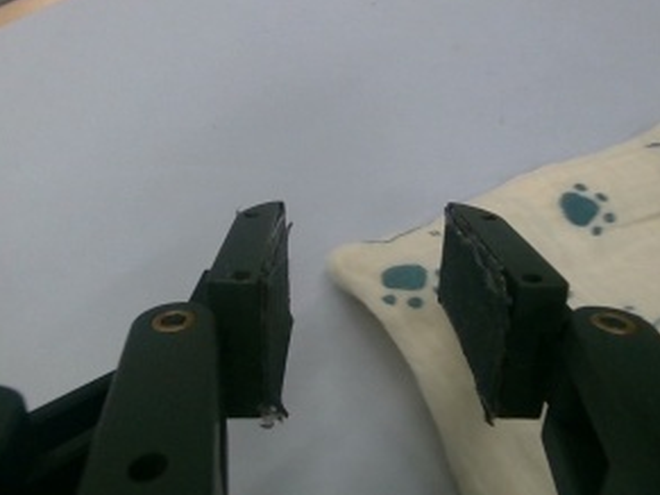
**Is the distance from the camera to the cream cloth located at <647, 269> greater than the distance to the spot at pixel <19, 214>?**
nope

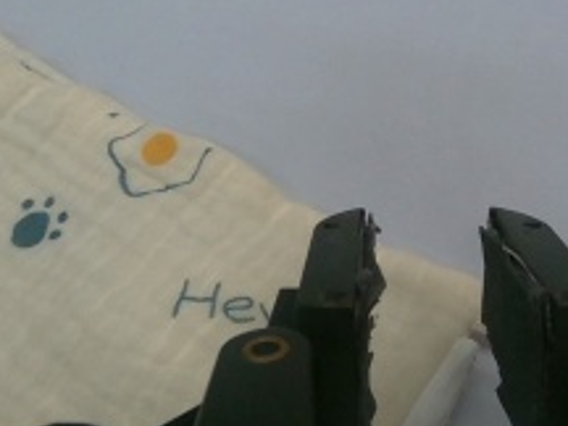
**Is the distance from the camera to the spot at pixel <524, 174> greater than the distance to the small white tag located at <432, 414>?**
yep

